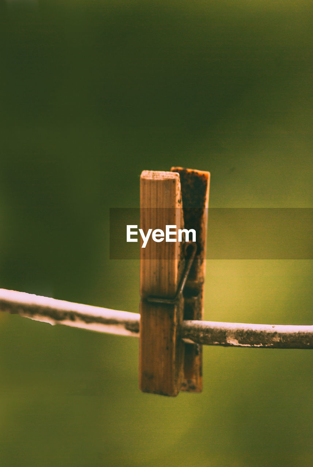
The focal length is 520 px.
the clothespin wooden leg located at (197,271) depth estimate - 0.170 m.
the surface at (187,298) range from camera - 0.169 m.
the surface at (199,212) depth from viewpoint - 0.168 m.
